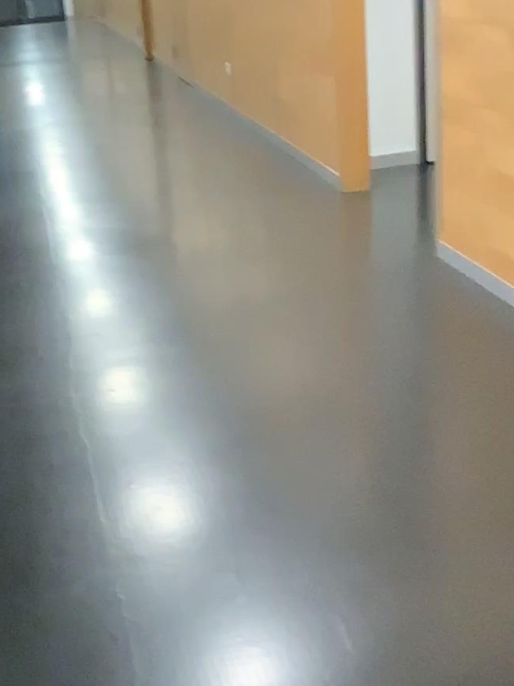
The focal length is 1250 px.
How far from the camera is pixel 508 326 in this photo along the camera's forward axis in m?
4.49

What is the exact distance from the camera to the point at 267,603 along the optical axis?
9.07 feet

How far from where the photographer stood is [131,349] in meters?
4.50

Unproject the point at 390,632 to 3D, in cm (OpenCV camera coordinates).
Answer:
(28, 61, 261)

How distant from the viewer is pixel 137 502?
3.31 metres

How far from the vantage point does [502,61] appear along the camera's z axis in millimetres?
4512

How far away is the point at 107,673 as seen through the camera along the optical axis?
252 cm

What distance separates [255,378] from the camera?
4127 millimetres

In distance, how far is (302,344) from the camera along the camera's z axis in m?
4.42

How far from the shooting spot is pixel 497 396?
3819 millimetres
